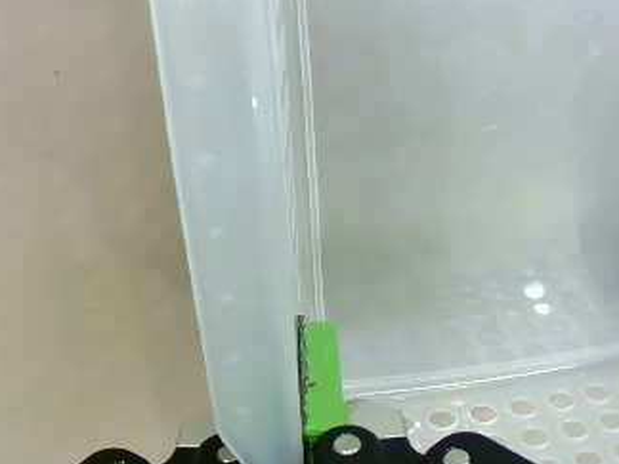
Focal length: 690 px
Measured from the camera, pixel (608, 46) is 180 millimetres away.
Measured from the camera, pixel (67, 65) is 166 millimetres away.
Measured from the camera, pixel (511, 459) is 98 millimetres away.
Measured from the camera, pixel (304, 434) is 105 millimetres away.
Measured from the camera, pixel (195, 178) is 81 millimetres away.
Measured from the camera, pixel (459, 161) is 188 millimetres away.
